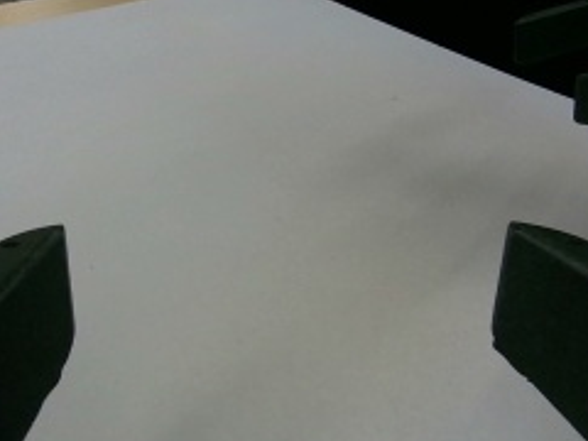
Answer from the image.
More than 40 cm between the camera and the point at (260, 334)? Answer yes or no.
No.
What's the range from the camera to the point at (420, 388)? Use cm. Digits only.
24.8
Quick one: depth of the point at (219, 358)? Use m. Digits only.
0.235
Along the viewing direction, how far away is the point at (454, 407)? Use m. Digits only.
0.244
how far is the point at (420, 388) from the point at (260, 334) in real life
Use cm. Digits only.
7.6
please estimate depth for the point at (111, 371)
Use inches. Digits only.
8.6
